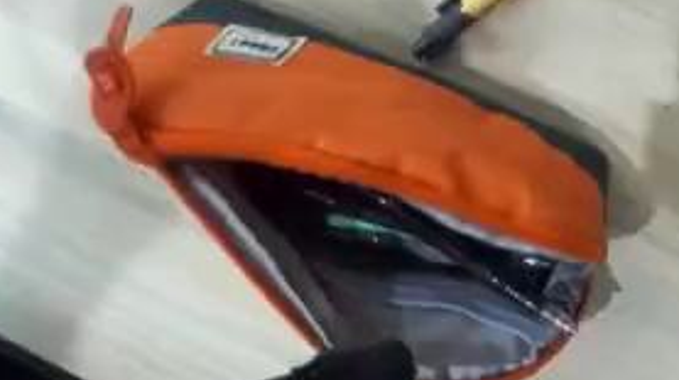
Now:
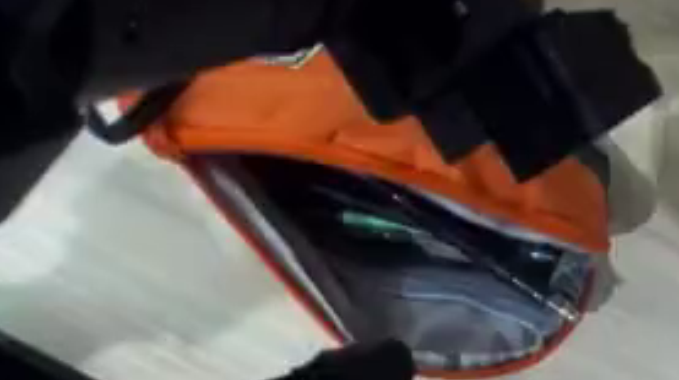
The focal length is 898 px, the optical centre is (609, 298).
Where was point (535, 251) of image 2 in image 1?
[528, 258]
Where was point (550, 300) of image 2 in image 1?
[544, 310]
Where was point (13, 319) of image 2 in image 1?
[0, 319]
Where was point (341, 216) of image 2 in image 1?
[326, 219]
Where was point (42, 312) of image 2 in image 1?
[29, 313]
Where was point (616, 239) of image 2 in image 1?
[613, 246]
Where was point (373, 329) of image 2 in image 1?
[358, 336]
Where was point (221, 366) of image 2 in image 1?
[210, 368]
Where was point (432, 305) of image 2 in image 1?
[421, 313]
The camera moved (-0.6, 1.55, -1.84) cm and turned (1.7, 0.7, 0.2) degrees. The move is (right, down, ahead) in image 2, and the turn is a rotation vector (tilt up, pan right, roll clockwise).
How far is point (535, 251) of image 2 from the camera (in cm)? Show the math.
Same point in image 1: (528, 258)
Lens distortion: small
Without the rotation = (528, 258) rotated by (-1.7, -0.7, -0.2) degrees = (517, 285)
Shift in y = 285 − 251 = 34 px
Pixels from centre = 285 − 298 = -13 px
Depth = (focal length × move down − pixels from centre × move ahead) / shift = (898 × 1.55 − (-13) × (-1.84)) / 34 = (1391.9 − 23.92) / 34 = 1367.98 / 34 = 40.2 cm
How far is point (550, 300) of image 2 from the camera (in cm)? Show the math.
Same point in image 1: (544, 310)
Lens distortion: small
Without the rotation = (544, 310) rotated by (-1.7, -0.7, -0.2) degrees = (533, 337)
Shift in y = 337 − 300 = 37 px
Pixels from centre = 337 − 298 = 39 px
Depth = (focal length × move down − pixels from centre × move ahead) / shift = (898 × 1.55 − 39 × (-1.84)) / 37 = (1391.9 − (-71.76)) / 37 = 1463.66 / 37 = 39.6 cm
